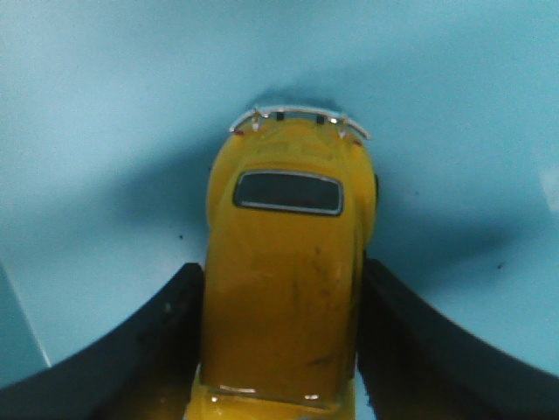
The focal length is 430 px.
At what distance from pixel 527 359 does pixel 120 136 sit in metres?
0.146

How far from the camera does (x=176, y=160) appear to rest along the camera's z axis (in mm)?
135

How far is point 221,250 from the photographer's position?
0.332 ft

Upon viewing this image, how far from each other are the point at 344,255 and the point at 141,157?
7.4 centimetres

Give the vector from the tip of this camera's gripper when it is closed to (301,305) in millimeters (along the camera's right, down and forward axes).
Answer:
(5, -8, -19)

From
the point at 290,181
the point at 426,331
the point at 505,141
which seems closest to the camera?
the point at 426,331

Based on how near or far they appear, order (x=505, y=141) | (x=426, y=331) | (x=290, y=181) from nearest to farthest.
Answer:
(x=426, y=331), (x=290, y=181), (x=505, y=141)

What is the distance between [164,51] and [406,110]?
0.075m

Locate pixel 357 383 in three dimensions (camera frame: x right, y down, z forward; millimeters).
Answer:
(18, 43, 98)

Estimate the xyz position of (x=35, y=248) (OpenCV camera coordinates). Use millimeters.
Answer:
(-79, 18, 141)

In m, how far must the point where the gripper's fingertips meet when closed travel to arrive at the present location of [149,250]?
0.049

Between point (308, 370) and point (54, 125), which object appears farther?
point (54, 125)

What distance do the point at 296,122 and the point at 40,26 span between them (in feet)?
0.276

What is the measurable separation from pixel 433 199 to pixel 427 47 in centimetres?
4.5

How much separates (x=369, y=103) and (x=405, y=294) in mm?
61

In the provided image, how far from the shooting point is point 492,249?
134mm

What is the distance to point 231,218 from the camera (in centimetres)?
10.3

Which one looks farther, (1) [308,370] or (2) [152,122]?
(2) [152,122]

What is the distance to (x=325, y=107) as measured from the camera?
0.130 m

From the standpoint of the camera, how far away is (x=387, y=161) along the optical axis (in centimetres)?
13.2

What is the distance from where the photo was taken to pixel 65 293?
0.142 m

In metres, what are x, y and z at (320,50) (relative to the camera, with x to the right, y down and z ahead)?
(0.012, -0.042, 0.128)

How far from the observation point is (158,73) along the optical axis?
132 millimetres

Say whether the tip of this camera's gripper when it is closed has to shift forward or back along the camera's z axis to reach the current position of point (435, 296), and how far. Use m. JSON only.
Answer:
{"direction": "forward", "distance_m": 0.020}

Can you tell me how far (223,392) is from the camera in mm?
96

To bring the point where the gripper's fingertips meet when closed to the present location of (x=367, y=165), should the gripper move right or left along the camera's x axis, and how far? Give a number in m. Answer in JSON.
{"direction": "right", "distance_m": 0.025}

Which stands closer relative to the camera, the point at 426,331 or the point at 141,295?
the point at 426,331
